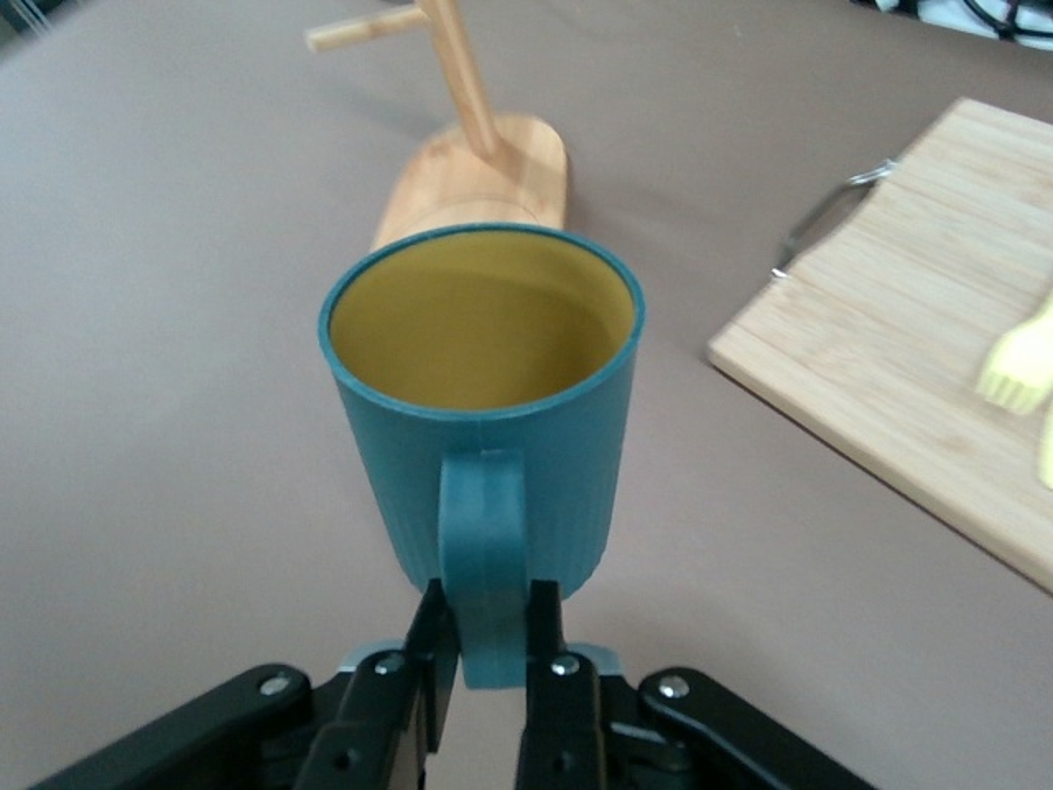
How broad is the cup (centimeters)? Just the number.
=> 6.9
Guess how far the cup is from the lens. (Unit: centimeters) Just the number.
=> 20.7
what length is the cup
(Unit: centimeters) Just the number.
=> 11.1
